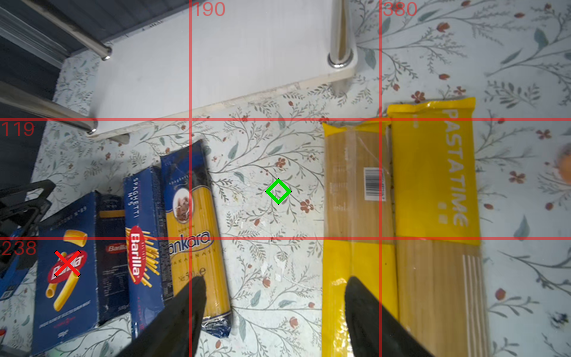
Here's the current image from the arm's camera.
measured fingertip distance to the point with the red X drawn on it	41 cm
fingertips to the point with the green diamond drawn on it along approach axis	20 cm
